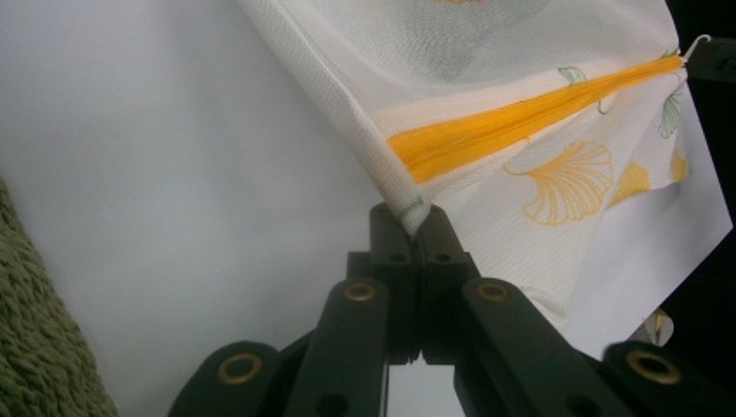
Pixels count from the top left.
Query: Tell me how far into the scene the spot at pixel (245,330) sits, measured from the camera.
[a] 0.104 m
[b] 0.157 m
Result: [b] 0.157 m
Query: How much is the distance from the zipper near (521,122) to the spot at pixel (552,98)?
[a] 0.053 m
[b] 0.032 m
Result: [b] 0.032 m
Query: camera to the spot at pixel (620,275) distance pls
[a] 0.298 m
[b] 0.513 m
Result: [a] 0.298 m
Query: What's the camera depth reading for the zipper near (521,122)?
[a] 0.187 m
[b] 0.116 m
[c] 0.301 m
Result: [a] 0.187 m
